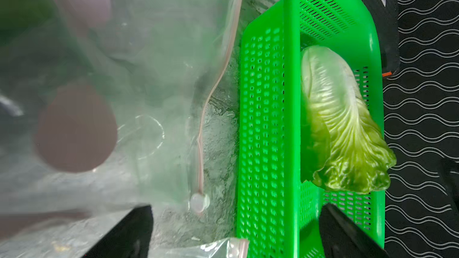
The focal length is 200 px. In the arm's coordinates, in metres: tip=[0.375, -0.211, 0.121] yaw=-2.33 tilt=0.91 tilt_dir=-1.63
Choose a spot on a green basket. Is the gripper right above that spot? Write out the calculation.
Green basket: pixel (321, 14)
Where the gripper would land: (148, 173)
Offset right in the picture ≈ 0.185 m
Offset up in the picture ≈ 0.165 m
Picture right, in the arm's axes = (cos(yaw), sin(yaw)) = (cos(-2.33), sin(-2.33)) = (-0.688, -0.725)
Picture up, in the arm's axes = (-sin(yaw), cos(yaw)) = (0.725, -0.688)
Move = offset right * picture right + offset up * picture up = 0.185 * (-0.688, -0.725) + 0.165 * (0.725, -0.688) = (-0.008, -0.248) m
New position = tip + move = (0.375, -0.211) + (-0.008, -0.248) = (0.367, -0.459) m
Distance to move = sqrt((-0.008)^2 + (-0.248)^2) = 0.248 m
Lined up (within 0.02 m)? 0.248 >= 0.02, so no
